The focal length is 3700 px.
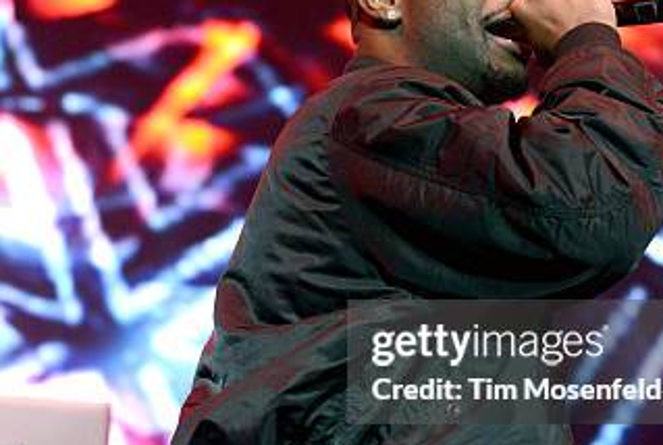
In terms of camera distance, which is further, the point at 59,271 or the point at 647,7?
the point at 59,271

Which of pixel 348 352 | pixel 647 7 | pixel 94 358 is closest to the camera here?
pixel 348 352

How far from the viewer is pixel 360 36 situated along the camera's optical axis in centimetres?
322

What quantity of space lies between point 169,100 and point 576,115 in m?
4.52

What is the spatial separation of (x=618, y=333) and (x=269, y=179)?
13.8 feet

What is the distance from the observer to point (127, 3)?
23.7 feet

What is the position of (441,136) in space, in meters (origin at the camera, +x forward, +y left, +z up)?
(2.64, -0.08, 0.06)

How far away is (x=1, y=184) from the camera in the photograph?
6919 mm

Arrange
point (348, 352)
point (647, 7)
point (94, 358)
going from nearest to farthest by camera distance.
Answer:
point (348, 352), point (647, 7), point (94, 358)

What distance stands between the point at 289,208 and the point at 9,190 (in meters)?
4.16

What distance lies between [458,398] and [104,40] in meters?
4.65

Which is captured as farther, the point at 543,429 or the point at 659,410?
the point at 659,410

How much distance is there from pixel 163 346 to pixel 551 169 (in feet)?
14.2

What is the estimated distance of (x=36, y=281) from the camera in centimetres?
682

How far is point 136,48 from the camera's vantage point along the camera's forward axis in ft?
23.5

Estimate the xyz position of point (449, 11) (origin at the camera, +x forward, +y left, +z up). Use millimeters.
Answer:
(3127, -100, 178)

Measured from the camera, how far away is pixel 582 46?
2.83 metres

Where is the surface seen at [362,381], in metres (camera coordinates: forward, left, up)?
(2.56, -0.02, -0.11)

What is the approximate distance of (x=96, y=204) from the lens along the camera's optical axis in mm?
6952

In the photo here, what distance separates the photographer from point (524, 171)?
256cm

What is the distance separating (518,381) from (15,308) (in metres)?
4.25

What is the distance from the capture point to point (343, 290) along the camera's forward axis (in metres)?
2.69

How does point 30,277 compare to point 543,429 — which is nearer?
point 543,429
